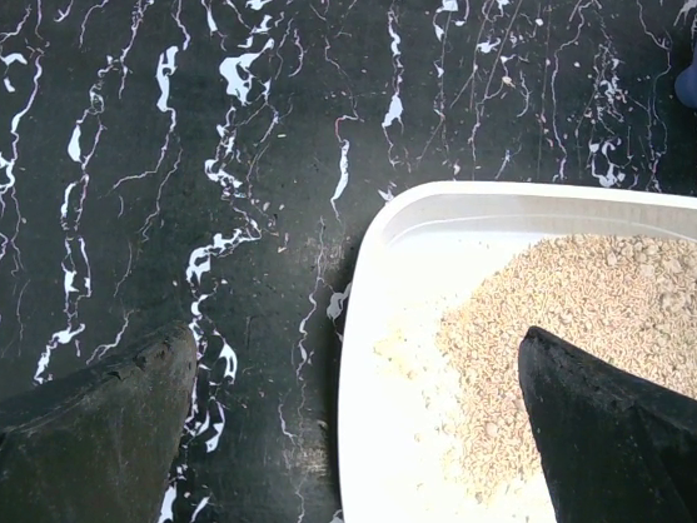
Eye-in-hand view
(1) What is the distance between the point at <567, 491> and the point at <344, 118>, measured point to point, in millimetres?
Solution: 360 mm
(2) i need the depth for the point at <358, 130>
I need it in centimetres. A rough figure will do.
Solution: 43 cm
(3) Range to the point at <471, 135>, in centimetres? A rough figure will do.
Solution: 44 cm
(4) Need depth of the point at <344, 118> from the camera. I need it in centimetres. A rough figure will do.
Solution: 43 cm
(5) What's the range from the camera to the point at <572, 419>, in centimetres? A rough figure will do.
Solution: 11 cm
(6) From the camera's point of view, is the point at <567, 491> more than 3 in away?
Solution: Yep
